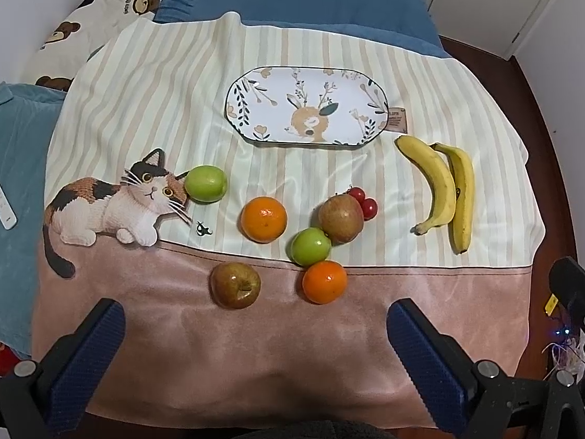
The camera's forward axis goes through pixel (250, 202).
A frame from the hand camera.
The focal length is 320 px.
Express the location of the printed cat relative to the camera as a 3D vector in m, with the axes being x right, y down, z forward. Answer: (-0.204, 0.003, 0.430)
